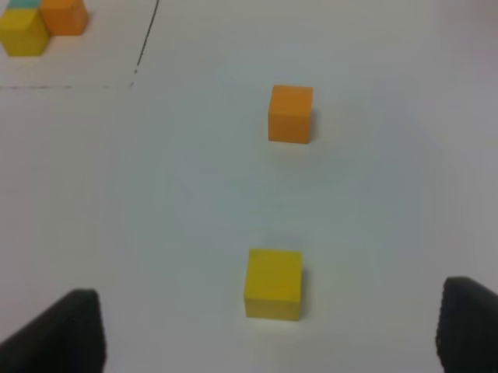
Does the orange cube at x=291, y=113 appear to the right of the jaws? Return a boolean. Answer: true
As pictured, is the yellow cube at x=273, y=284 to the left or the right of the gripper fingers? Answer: right
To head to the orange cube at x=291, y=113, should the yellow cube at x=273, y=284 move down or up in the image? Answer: up
